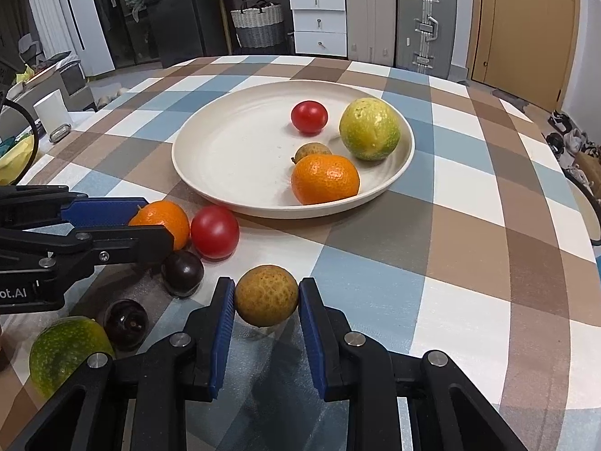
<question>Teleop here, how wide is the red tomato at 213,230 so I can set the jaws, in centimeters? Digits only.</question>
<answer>2.8</answer>
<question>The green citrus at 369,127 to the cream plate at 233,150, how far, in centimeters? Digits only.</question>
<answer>11.8</answer>
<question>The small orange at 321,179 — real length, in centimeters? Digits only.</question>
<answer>4.1</answer>
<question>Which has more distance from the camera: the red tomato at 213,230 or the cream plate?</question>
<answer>cream plate</answer>
